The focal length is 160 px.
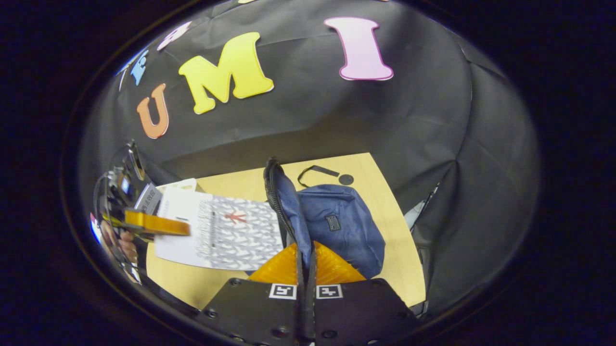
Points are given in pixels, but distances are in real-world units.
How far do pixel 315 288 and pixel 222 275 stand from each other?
48.6 cm

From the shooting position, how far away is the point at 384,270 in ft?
1.07

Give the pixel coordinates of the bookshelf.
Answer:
(180, 186)

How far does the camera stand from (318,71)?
1.186 feet

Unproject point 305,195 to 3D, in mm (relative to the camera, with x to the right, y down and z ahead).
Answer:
(5, 23, 450)

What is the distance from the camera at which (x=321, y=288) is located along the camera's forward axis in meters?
0.07

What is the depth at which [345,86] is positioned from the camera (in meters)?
0.40

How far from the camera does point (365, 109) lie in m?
0.47

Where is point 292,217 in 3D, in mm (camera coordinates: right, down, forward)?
(-10, 31, 141)

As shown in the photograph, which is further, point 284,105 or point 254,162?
point 254,162

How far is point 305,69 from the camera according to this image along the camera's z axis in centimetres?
36.0

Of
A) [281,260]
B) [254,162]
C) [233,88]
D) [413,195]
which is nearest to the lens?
[281,260]

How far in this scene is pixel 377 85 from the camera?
37.6 centimetres

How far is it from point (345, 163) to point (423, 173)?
16.04 inches

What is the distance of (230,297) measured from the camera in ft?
0.17

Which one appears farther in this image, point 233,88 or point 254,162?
point 254,162

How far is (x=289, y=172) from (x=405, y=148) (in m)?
0.52

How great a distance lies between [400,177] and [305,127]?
0.52 metres
